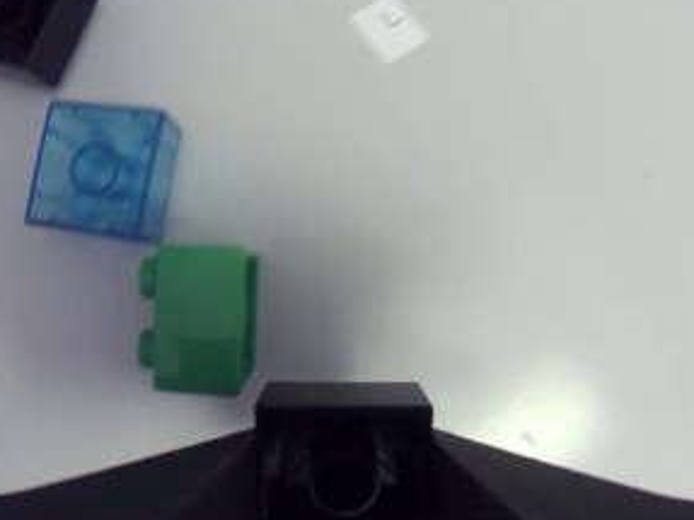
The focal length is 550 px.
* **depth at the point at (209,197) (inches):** 6
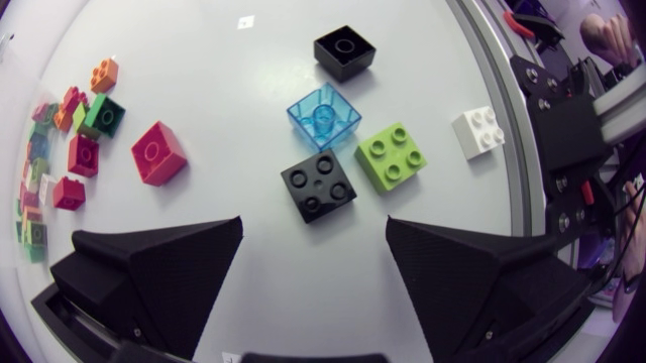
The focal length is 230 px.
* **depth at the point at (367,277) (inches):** 5
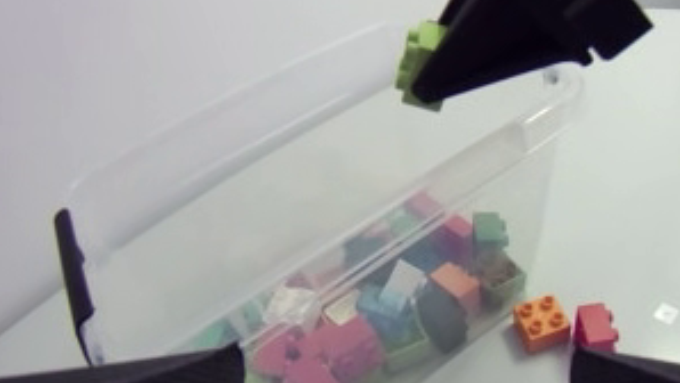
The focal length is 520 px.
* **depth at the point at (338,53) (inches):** 15
